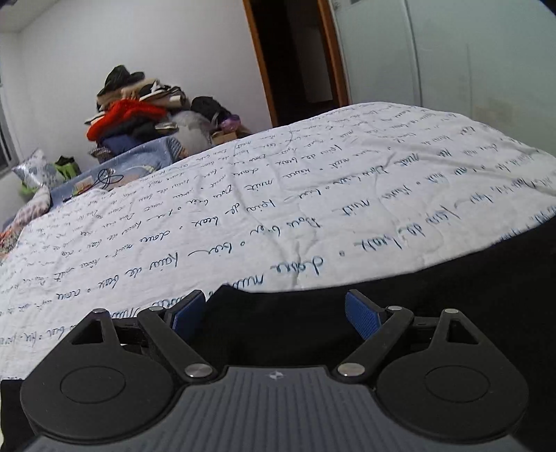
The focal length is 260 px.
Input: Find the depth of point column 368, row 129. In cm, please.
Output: 48.1 centimeters.
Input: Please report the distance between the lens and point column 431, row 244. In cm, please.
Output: 20.3 centimeters.
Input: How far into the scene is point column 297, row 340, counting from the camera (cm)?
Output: 15.4 centimeters.
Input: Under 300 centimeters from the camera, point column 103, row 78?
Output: Yep.
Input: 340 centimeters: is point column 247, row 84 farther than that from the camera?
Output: Nope.
